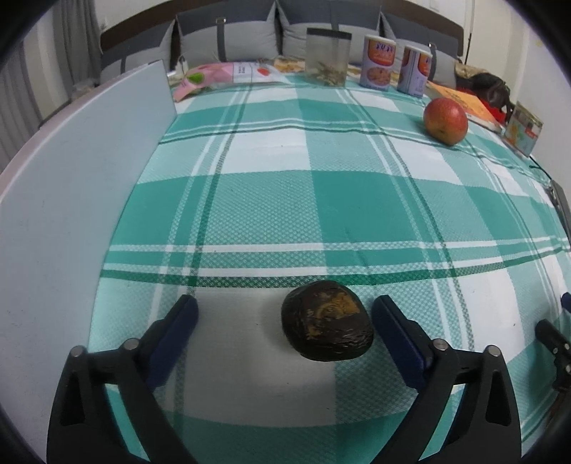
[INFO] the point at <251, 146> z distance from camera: 0.202m.
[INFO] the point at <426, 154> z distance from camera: 0.201m.
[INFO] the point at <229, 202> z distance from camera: 0.157m.
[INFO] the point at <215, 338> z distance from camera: 0.102m.
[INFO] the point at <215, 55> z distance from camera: 0.812m.
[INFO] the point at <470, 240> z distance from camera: 0.133m.
